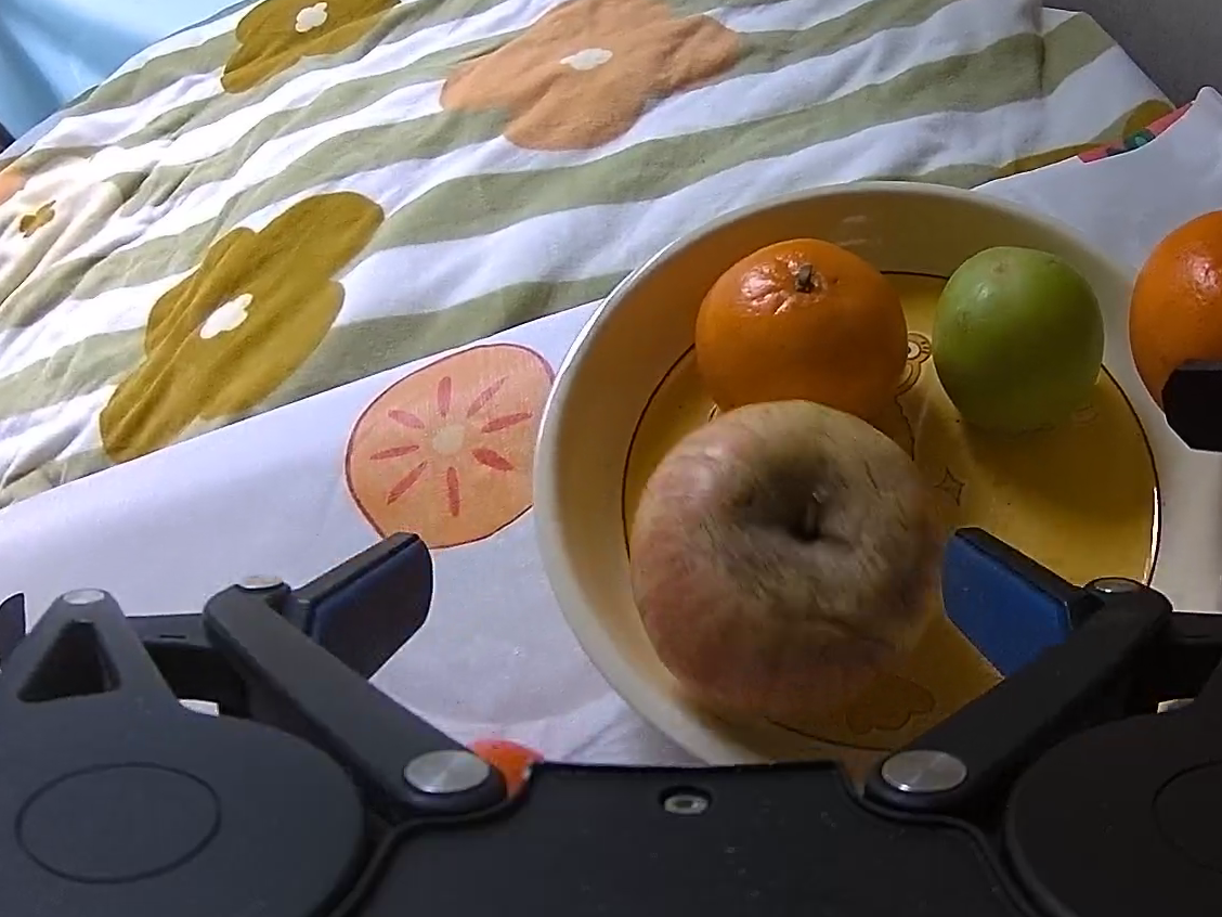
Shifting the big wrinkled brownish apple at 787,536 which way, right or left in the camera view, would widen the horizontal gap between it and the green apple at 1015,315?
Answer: left
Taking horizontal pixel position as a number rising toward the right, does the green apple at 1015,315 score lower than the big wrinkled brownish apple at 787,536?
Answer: no
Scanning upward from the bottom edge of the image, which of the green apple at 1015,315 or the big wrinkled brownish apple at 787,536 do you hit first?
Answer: the big wrinkled brownish apple
